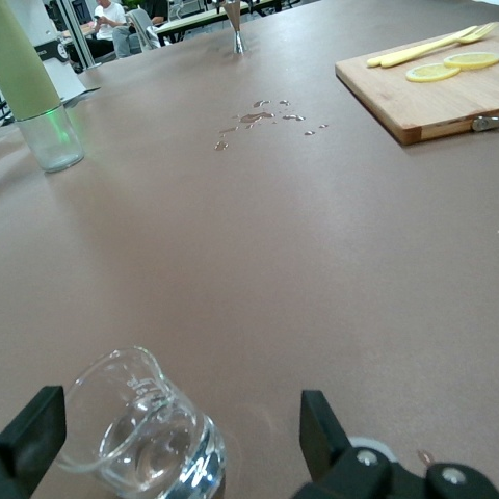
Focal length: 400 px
left or right to line up w/ the cup at [140, 437]?
left
Looking at the wrist feed, should the fingers be moved up or down to point at the wooden cutting board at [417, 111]?
up
Quick one: depth of the wooden cutting board? (Unit: millimetres) Digits only.
397
Give me the depth of the cup at [140, 437]. (Unit: millimetres) Digits only.
189
The cup at [140, 437] relative to the end effector axis, up/down, as seen from the wrist camera? (Unit: millimetres) Digits only. Count up as positive.
-31
Could you tell me how far to the left or right the wooden cutting board is from the fingers? (Unit: millimetres) Digits only. Positive means left.
-216
